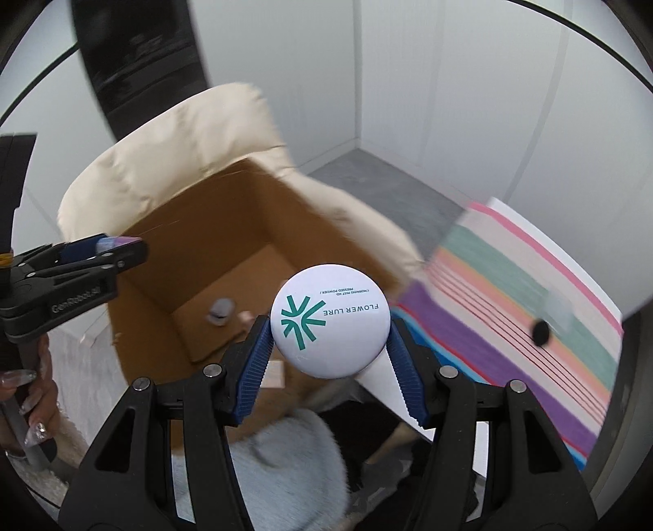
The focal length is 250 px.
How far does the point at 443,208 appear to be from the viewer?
3.601 feet

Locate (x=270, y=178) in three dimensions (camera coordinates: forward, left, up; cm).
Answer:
(32.1, 7.7, 10.8)

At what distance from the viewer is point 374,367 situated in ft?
1.107

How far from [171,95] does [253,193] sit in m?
0.615

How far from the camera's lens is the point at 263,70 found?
728mm

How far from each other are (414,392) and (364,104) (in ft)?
4.551

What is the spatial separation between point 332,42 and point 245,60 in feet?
1.405

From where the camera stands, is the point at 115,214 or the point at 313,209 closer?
the point at 313,209

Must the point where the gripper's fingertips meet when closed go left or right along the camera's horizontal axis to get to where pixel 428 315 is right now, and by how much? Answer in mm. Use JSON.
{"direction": "right", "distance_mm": 159}

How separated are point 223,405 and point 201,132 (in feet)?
1.667

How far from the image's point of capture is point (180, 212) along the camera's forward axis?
320mm

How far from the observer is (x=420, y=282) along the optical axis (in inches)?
15.19

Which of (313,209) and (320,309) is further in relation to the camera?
(313,209)

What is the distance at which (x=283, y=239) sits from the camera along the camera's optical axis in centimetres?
42.4

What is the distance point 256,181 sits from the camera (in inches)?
14.25

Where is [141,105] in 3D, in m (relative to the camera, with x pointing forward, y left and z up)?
(0.522, 0.593, 0.486)

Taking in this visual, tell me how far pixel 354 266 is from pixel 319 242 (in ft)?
0.199

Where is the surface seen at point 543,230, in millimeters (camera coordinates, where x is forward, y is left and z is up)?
(773, -920, 120)

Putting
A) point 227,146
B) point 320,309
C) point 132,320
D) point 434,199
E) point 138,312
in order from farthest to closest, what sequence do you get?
point 434,199 > point 227,146 > point 138,312 > point 132,320 > point 320,309

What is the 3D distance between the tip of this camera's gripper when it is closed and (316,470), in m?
0.187

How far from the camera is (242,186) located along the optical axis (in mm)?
372

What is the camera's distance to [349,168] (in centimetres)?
129.7

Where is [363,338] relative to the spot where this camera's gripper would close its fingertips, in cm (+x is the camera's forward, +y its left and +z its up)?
(-2.4, -1.5, 0.1)

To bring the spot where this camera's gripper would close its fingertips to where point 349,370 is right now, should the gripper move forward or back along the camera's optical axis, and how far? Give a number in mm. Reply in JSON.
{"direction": "back", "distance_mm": 26}

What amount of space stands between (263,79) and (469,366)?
1.061 meters

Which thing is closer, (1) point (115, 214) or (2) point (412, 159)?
(1) point (115, 214)

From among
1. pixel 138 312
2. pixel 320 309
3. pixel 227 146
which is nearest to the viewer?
pixel 320 309
